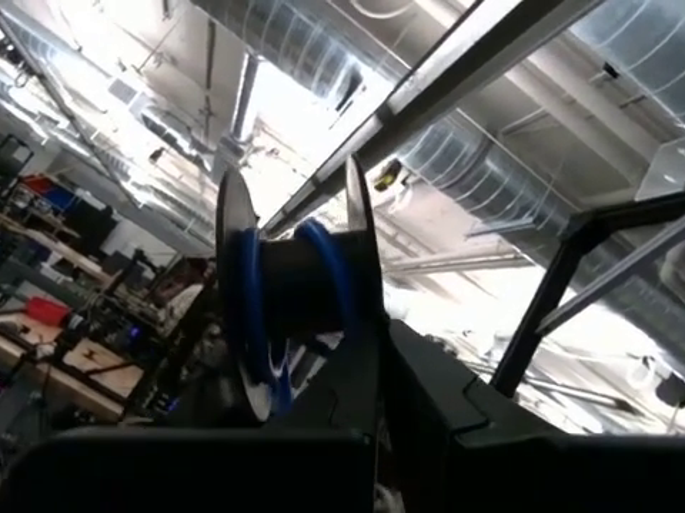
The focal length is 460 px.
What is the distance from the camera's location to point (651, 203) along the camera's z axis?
0.710 meters

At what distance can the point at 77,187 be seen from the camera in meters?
5.303

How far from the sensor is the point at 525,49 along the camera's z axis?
1.308 metres

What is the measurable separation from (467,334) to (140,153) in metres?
4.343

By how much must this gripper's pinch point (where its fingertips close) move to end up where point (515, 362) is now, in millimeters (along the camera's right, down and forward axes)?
(280, 157, 660)

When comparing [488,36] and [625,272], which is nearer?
[625,272]

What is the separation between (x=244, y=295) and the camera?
4.68 inches

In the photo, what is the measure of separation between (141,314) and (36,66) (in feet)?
12.299

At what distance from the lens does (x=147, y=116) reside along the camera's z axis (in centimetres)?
516.1

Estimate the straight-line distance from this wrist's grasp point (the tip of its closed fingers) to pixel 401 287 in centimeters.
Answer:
552.1

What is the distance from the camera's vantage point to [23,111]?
5.143 m

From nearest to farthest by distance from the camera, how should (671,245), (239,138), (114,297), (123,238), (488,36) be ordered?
(671,245)
(488,36)
(114,297)
(239,138)
(123,238)

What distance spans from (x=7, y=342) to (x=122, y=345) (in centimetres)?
101.0

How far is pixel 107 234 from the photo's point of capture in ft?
17.282

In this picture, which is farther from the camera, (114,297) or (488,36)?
(114,297)

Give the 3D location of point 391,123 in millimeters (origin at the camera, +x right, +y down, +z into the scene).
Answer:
(211, -576, 2005)

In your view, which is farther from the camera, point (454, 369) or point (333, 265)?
point (333, 265)

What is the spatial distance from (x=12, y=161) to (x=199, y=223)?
2.185 m

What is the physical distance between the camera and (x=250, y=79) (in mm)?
3623

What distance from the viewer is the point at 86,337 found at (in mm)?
2467

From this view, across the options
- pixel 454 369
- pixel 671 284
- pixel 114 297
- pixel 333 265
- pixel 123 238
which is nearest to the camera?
pixel 454 369

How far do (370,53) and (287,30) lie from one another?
1.528 ft

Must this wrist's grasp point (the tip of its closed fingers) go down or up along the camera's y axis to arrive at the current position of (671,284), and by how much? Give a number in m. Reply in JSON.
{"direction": "down", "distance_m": 0.126}

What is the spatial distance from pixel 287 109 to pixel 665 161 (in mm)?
2692

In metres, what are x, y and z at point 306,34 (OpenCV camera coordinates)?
(-0.199, -1.204, 2.505)

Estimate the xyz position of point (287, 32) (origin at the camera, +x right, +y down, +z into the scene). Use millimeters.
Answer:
(-300, -1222, 2505)

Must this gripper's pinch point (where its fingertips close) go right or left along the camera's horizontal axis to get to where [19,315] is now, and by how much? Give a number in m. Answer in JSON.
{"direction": "left", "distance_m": 1.650}
